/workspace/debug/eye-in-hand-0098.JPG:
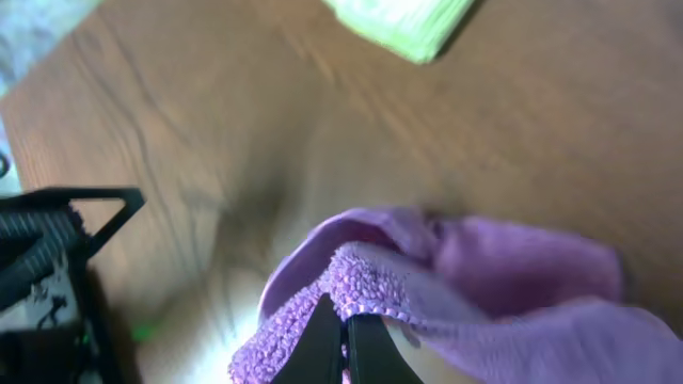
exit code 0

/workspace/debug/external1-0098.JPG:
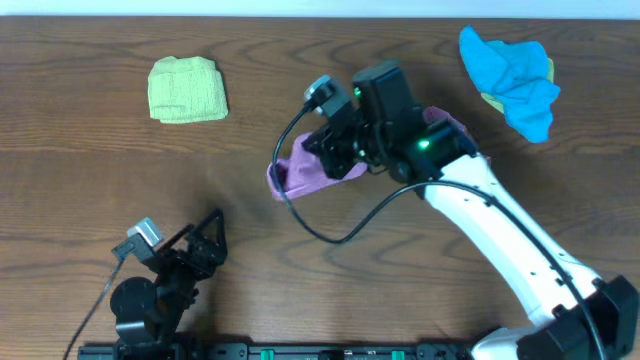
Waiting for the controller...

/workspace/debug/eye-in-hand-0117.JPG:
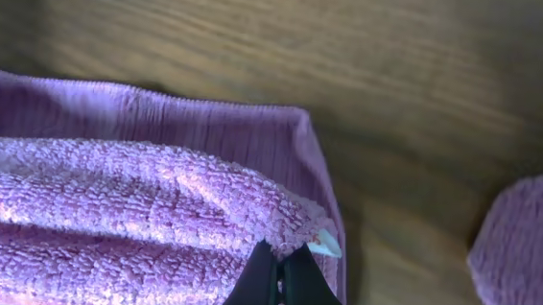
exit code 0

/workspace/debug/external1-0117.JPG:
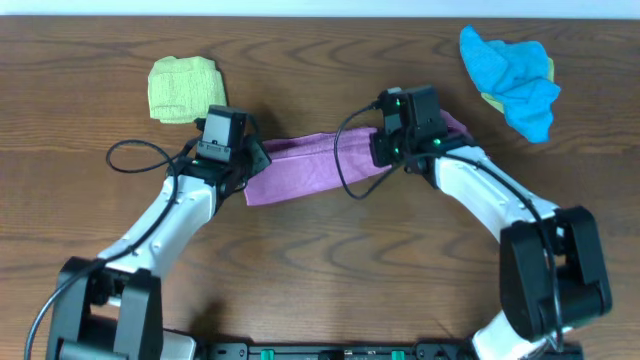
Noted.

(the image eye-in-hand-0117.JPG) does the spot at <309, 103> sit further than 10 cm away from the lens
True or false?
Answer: True
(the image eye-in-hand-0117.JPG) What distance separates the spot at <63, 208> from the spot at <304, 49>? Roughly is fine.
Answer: 14 cm
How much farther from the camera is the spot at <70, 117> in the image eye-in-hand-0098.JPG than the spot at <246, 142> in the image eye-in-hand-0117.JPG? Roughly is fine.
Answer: 38 cm
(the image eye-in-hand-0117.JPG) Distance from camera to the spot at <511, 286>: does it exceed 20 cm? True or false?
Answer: False
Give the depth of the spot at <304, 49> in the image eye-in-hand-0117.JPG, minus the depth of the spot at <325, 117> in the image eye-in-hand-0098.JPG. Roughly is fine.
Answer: -22 cm
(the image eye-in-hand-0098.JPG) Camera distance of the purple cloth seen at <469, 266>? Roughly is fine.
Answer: 28 cm
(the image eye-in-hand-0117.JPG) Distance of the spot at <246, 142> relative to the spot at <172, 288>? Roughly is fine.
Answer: 8 cm
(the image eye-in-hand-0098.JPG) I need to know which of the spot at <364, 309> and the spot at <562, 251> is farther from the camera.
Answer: The spot at <562, 251>
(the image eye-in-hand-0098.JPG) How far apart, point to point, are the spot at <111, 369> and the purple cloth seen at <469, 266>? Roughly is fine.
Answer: 39 cm
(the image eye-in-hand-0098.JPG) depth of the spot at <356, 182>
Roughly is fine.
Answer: 35 cm
